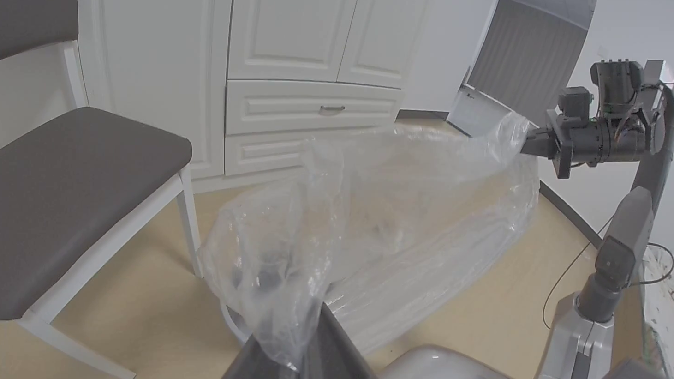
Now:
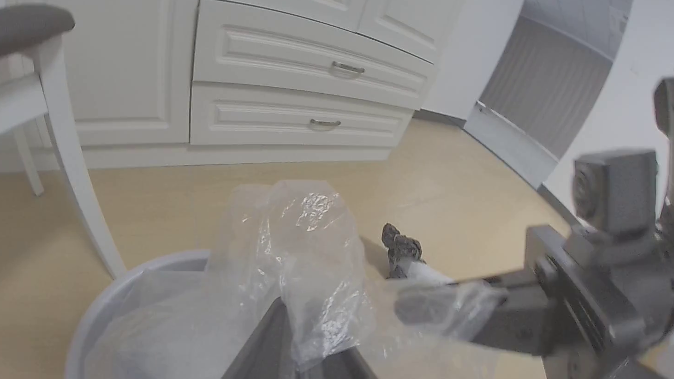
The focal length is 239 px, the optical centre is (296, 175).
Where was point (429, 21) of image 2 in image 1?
[393, 58]
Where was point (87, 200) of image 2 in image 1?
[195, 227]
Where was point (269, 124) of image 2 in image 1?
[279, 154]
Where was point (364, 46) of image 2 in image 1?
[343, 90]
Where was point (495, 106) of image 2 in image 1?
[483, 88]
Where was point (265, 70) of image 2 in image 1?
[274, 120]
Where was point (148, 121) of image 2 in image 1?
[195, 164]
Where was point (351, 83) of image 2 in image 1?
[336, 117]
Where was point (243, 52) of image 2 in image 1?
[258, 112]
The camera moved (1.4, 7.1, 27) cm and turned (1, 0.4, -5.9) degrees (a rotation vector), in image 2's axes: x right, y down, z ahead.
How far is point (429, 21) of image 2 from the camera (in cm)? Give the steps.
Match in image 1: (393, 58)
Lens distortion: too large to triangulate
Depth by eye ≈ 61.7 cm
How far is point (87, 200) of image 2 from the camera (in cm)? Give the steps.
Match in image 1: (195, 227)
Lens distortion: too large to triangulate
Depth by eye ≈ 23.4 cm
